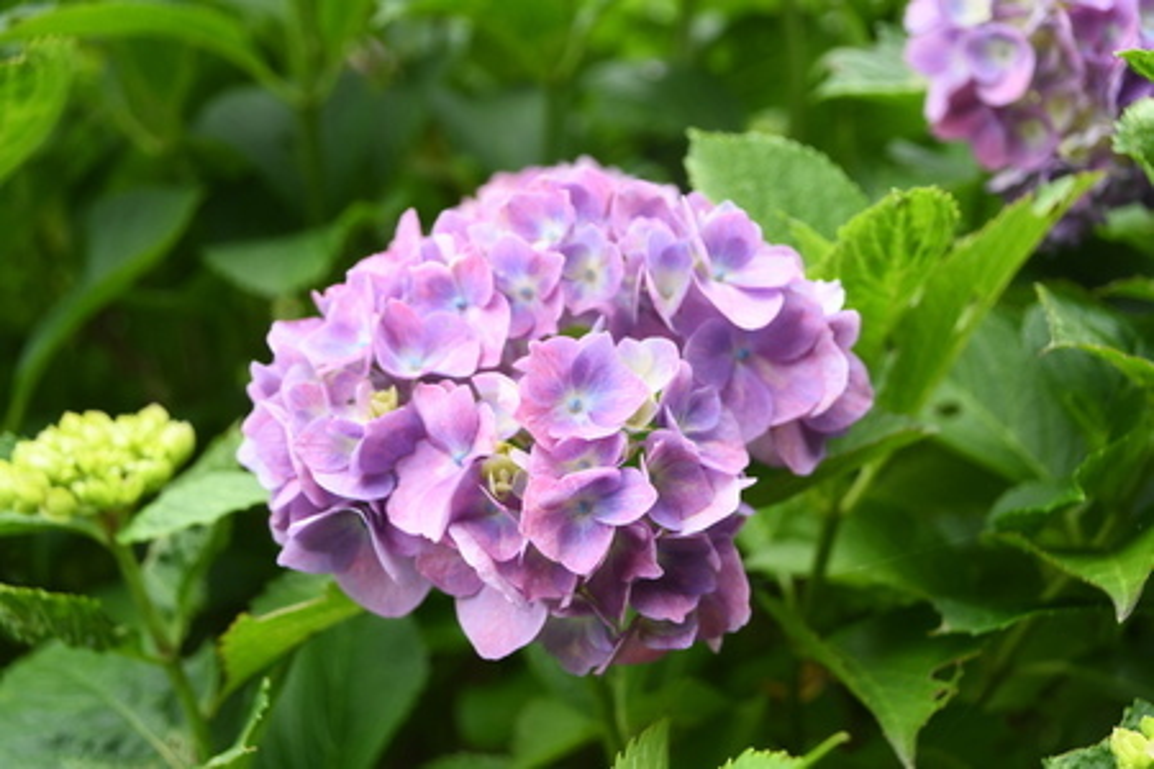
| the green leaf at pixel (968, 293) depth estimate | 62.9 cm |
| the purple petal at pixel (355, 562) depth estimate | 57.8 cm |
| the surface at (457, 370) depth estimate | 56.7 cm |
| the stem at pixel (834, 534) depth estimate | 67.1 cm |
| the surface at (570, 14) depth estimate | 87.8 cm |
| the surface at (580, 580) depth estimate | 55.7 cm |
